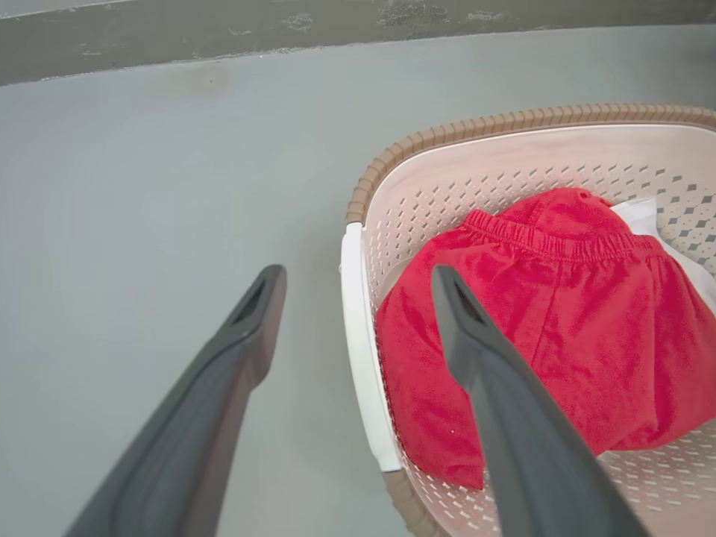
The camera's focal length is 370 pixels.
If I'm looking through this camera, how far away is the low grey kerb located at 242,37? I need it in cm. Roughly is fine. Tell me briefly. 40 centimeters or so.
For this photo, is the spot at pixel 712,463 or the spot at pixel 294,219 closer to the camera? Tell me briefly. The spot at pixel 712,463, it seems.
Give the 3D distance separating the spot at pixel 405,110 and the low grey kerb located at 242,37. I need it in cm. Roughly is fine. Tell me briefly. Best guess: 20 centimeters.
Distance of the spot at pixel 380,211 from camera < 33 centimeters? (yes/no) yes
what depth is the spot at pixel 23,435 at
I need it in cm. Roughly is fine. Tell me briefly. Depth: 27 centimeters.
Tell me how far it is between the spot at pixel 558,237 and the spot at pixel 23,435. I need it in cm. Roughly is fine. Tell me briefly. It comes to 44 centimeters.
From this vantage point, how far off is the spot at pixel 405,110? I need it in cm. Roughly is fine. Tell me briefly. Maybe 40 centimeters.
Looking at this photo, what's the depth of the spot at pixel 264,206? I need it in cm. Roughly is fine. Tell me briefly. About 35 centimeters from the camera.
